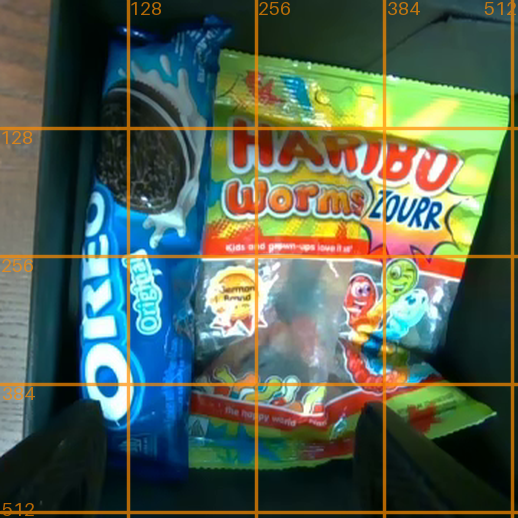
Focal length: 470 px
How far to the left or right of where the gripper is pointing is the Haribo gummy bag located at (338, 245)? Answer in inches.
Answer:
Right by 2.0 in.
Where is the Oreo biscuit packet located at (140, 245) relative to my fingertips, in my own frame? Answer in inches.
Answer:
Left by 1.2 in, up by 0.0 in, forward by 3.4 in.
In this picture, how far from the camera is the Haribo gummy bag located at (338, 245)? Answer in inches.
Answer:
About 8.1 in.
